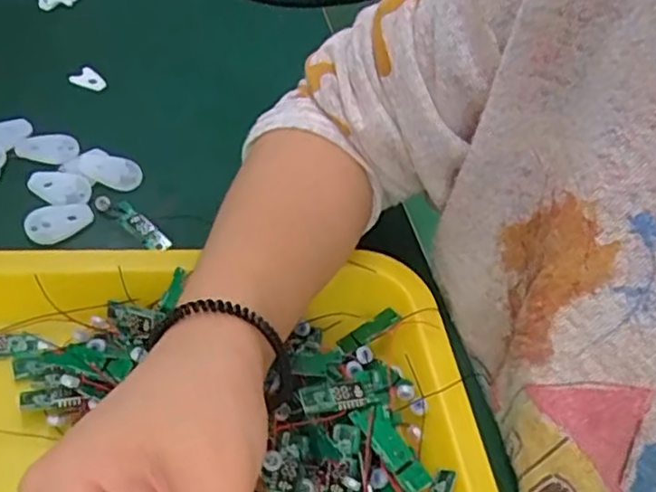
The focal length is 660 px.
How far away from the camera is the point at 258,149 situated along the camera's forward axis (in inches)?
12.85

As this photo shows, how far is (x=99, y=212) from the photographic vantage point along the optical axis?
370mm

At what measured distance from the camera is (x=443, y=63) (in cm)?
27.6

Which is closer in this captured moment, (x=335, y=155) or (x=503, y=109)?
(x=503, y=109)

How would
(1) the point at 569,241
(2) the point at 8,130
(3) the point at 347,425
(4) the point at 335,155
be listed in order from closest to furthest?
(1) the point at 569,241 → (3) the point at 347,425 → (4) the point at 335,155 → (2) the point at 8,130

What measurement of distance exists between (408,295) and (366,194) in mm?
55

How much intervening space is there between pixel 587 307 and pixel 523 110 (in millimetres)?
81

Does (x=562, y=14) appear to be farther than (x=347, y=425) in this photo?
No

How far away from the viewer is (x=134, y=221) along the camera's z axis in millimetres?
371

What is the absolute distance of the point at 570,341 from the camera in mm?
264

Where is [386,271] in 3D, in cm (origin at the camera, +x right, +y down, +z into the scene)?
(3.0, 1.3, 34.1)

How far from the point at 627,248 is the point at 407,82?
0.380 feet

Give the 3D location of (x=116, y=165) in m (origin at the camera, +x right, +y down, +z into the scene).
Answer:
(-0.127, -0.049, 0.389)

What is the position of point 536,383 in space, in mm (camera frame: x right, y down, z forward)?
(88, 58, 281)

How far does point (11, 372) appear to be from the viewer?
297mm

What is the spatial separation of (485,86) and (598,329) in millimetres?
108

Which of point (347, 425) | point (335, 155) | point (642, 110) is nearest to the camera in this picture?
point (642, 110)

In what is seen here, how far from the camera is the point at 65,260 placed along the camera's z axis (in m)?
0.31

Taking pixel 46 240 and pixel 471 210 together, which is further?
pixel 46 240

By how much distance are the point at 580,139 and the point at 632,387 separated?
0.09m

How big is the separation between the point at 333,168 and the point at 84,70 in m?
0.22

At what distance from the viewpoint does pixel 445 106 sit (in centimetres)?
28.7

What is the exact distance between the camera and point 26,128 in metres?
0.40
